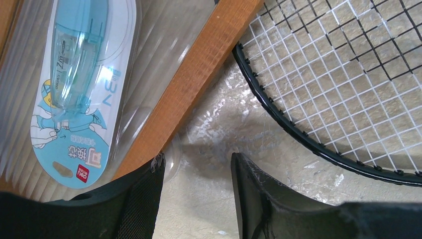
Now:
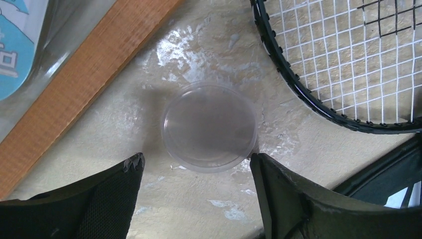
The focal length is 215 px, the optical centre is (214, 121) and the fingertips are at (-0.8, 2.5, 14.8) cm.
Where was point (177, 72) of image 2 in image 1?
[204, 148]
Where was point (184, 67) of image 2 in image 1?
[209, 143]
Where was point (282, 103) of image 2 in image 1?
[306, 165]
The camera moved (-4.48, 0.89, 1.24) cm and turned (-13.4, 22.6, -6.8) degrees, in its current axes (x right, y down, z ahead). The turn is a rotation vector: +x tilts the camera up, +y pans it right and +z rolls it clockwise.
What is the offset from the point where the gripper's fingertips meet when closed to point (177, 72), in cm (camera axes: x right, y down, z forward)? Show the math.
Match in image 1: (204, 148)
Lens distortion: small
With the camera's turn undone = (204, 148) rotated by (13.4, -22.6, 6.8) degrees = (112, 90)
Parallax in x = 112 - 177 = -65 px
Pixels from centre = 112 - 214 = -102 px
Depth = (focal length × move right - pixels from centre × move ahead) / parallax = (215 × (-4.48) - (-102) × 1.24) / (-65) = (-963.2 - (-126.48)) / (-65) = -836.72 / (-65) = 12.9 cm
Right of the camera = (x - centre x) × depth / focal length = (177 - 214) × 12.9 / 215 = -2.2 cm
Down from the camera = (y - centre y) × depth / focal length = (72 - 121) × 12.9 / 215 = -2.9 cm
From the fingertips = (right, down, depth) - fingertips = (-2.2, -2.9, 12.9) - (-0.8, 2.5, 14.8) = (-1.4, -5.4, -1.9) cm
Would the fingertips close on that exact spot? no
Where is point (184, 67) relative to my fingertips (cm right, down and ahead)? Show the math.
Match in image 1: (209, 143)
Lens distortion: small
With the camera's turn undone = (209, 143) rotated by (13.4, -22.6, 6.8) degrees = (118, 85)
Parallax in x = 118 - 184 = -66 px
Pixels from centre = 118 - 214 = -96 px
Depth = (focal length × move right - pixels from centre × move ahead) / parallax = (215 × (-4.48) - (-96) × 1.24) / (-66) = (-963.2 - (-119.04)) / (-66) = -844.16 / (-66) = 12.8 cm
Right of the camera = (x - centre x) × depth / focal length = (184 - 214) × 12.8 / 215 = -1.8 cm
Down from the camera = (y - centre y) × depth / focal length = (67 - 121) × 12.8 / 215 = -3.2 cm
From the fingertips = (right, down, depth) - fingertips = (-1.8, -3.2, 12.8) - (-0.8, 2.5, 14.8) = (-1.0, -5.7, -2.0) cm
Would the fingertips close on that exact spot? no
